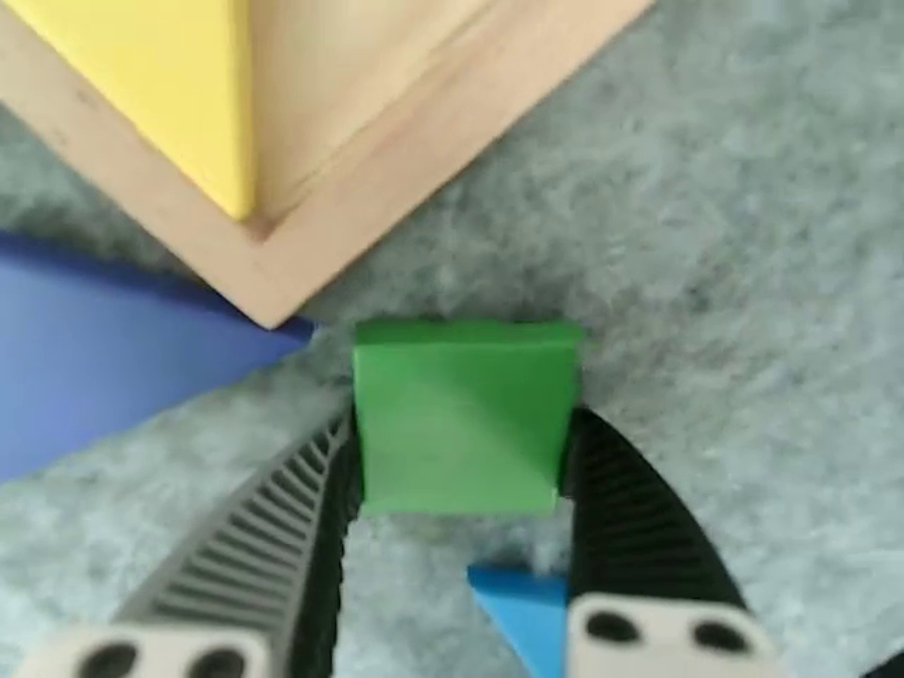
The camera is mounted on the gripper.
<question>Confirm or deny: the green square is wider than 3 inches. (yes/no)</question>
<answer>No.</answer>
<question>I'm trying to tell which is farther from the camera, the blue triangle at (526, 606) or the square wooden tray.</question>
<answer>blue triangle</answer>
<question>What is the depth value of the green square? I need it in inches.</question>
<answer>4.2</answer>
<question>How far back from the lens is the yellow triangle at (167, 60)? I need it in inches.</question>
<answer>3.0</answer>
